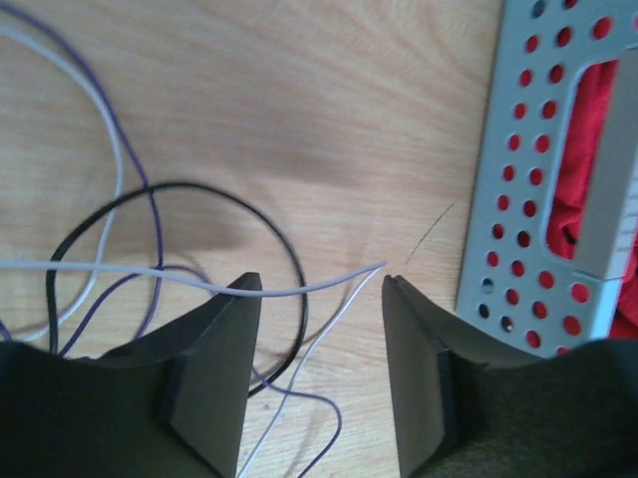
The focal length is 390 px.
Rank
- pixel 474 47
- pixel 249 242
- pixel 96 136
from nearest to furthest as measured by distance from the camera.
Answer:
pixel 96 136 → pixel 249 242 → pixel 474 47

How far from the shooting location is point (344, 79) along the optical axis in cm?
16.3

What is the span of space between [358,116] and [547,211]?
94mm

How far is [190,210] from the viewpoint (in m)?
0.15

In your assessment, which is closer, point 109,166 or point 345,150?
point 109,166

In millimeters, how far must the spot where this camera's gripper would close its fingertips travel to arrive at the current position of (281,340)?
45

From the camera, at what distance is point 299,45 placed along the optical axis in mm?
151

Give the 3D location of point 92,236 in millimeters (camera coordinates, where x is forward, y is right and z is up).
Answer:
(136, -80, 1)

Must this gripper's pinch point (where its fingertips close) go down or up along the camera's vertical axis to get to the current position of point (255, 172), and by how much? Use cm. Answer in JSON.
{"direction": "up", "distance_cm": 4.5}

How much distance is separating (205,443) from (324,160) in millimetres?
119

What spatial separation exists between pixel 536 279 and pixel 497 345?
11.5 cm

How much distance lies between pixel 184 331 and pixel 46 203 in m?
0.08

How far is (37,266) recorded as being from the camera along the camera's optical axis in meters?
0.13

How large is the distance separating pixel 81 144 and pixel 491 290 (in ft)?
0.65

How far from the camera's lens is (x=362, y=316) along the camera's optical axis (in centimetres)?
20.0

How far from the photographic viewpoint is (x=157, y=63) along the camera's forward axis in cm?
13.1

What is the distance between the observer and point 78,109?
12.5 centimetres

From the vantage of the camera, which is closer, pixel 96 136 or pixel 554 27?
pixel 96 136

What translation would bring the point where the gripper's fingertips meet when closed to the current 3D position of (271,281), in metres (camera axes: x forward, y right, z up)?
(0.022, -0.015, 0.000)

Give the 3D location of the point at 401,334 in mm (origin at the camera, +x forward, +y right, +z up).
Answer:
(111, 23, -27)

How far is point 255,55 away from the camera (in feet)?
0.47

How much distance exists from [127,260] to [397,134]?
0.13m

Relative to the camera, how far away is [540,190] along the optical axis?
17.4 centimetres

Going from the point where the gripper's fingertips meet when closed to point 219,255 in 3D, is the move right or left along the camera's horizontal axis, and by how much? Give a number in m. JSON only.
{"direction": "left", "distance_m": 0.034}

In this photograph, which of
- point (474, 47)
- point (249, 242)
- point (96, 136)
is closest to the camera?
point (96, 136)

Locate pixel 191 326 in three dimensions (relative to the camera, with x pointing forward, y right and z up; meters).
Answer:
(0.092, -0.030, -0.020)

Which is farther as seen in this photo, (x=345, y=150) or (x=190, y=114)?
(x=345, y=150)
